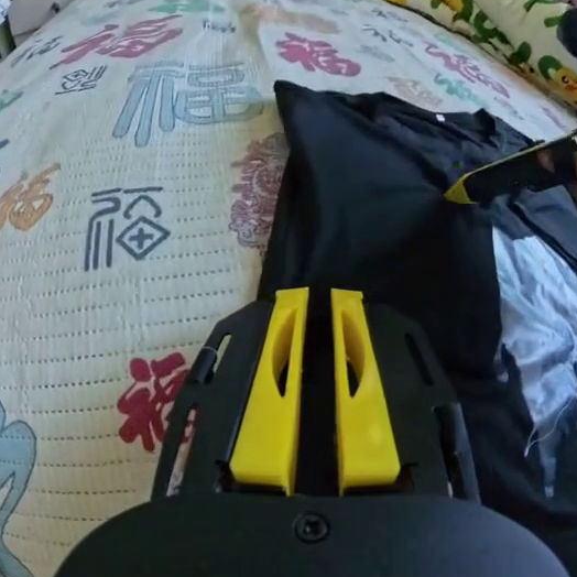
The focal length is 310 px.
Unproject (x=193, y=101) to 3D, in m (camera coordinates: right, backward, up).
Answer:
(-0.112, -0.305, 0.209)

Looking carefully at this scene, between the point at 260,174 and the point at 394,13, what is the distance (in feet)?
3.39

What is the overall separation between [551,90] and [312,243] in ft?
4.45

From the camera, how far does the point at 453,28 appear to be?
0.85 meters

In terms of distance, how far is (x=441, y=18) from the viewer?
0.85 m

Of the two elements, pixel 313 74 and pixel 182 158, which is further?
pixel 313 74

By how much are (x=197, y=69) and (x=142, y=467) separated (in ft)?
1.44

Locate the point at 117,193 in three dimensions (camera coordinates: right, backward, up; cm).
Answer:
(-14.3, -22.8, 7.7)

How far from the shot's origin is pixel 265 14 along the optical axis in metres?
0.49

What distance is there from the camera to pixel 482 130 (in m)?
0.37

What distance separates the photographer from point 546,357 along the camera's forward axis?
216mm

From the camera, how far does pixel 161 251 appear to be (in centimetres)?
21.2

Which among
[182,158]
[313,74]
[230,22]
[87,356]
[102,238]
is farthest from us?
[230,22]

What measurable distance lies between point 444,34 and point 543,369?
1.13 meters

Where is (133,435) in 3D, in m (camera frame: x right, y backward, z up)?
(-0.090, -0.155, -0.084)

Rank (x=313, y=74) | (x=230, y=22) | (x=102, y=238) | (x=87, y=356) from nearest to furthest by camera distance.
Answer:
(x=87, y=356) → (x=102, y=238) → (x=313, y=74) → (x=230, y=22)

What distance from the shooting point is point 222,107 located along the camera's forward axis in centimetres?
30.5

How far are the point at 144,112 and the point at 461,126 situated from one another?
41.5cm

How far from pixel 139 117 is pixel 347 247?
0.845 feet

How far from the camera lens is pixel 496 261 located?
254 millimetres

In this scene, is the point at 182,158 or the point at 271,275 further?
the point at 182,158

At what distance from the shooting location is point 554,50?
61.9cm

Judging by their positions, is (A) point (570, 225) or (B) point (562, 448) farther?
(A) point (570, 225)
